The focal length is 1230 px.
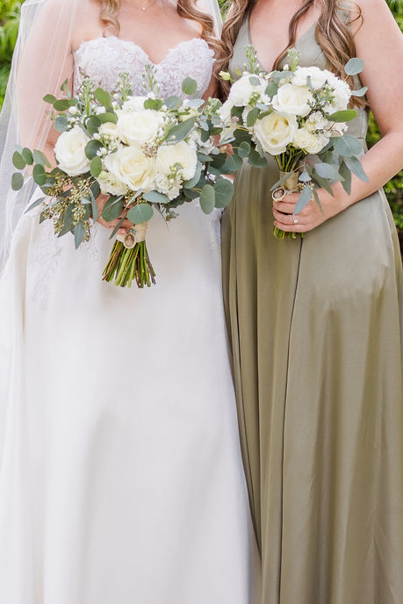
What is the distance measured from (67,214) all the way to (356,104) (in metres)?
0.81

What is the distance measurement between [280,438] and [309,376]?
178 millimetres

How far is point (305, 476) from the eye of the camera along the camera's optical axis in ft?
10.2

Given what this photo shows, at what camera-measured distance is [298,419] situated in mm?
3123

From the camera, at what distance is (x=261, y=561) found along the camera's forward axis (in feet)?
10.8

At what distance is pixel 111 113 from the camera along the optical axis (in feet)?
9.35

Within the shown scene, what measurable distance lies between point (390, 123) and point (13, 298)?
1086mm

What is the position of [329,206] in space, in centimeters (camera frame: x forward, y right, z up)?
(310, 32, 24)

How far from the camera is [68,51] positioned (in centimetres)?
328

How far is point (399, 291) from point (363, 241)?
164 mm

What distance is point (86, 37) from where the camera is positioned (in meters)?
3.28

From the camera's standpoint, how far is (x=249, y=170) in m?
3.25

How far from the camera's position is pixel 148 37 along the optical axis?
10.9 ft

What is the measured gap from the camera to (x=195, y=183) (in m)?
2.88

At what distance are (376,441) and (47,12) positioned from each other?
1427mm

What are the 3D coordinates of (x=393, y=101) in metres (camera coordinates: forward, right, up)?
(3.14, 0.49, 0.52)

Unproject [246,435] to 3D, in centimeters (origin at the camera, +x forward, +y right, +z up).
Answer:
(330, 12, -35)

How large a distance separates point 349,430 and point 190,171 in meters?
0.79
